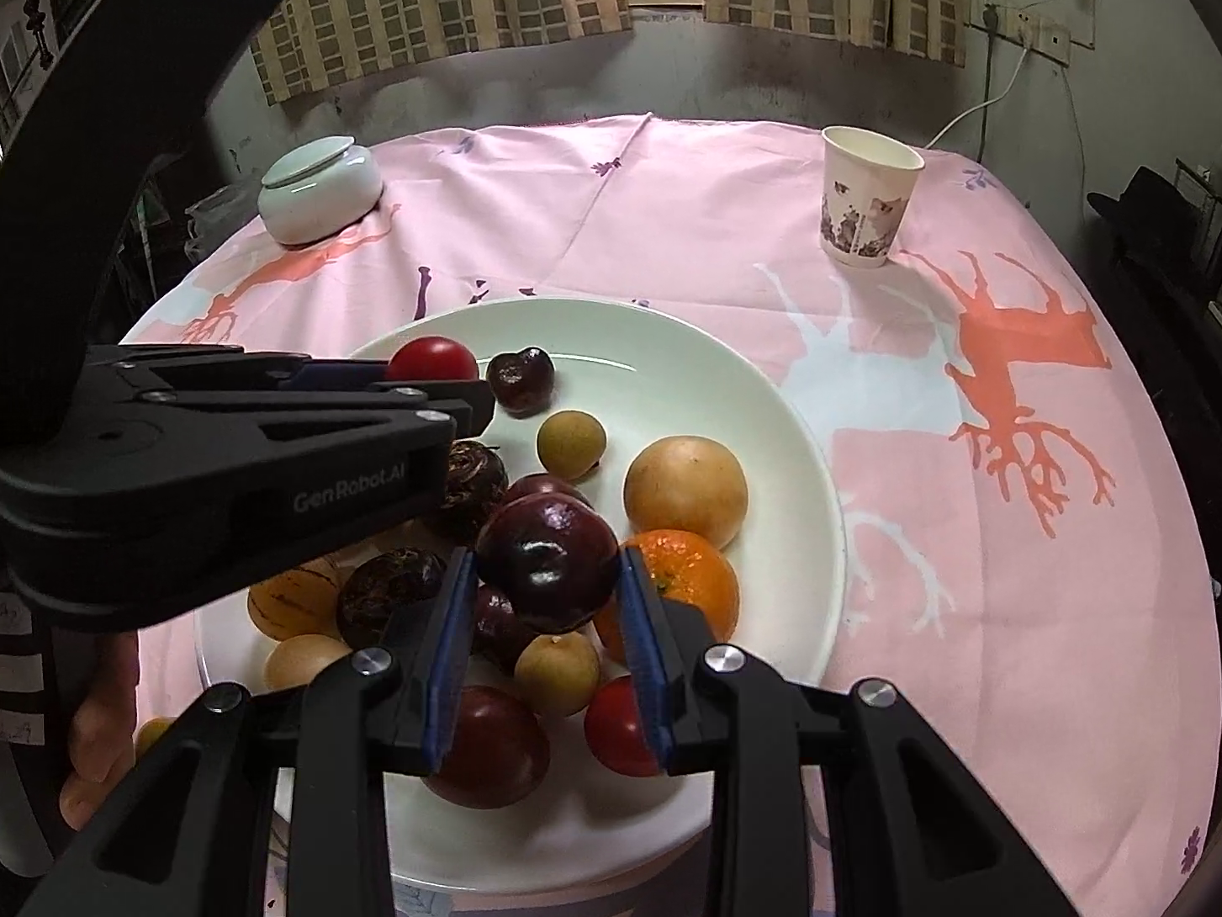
**Question:** Estimate depth: the pale ceramic jar seen at x=320, y=188.
Options: 0.29 meters | 0.43 meters | 0.97 meters | 0.64 meters
**Answer:** 0.43 meters

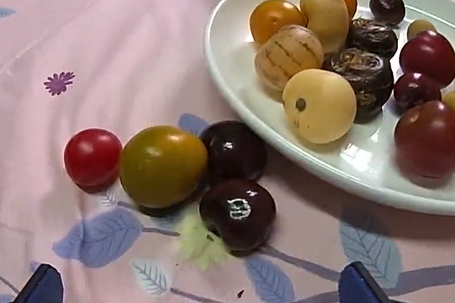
**Question:** Estimate depth: the dark purple fruit seen at x=237, y=210.
Options: 0.22 meters | 0.34 meters | 0.15 meters
**Answer:** 0.15 meters

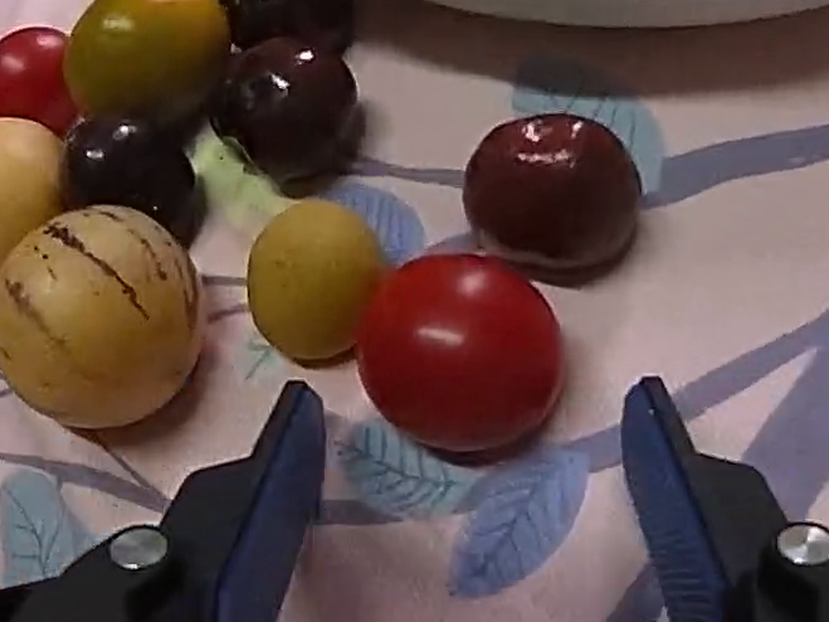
**Question:** Estimate depth: the large round tan pear-like fruit seen at x=97, y=297.
Options: 0.04 meters | 0.06 meters | 0.11 meters
**Answer:** 0.11 meters

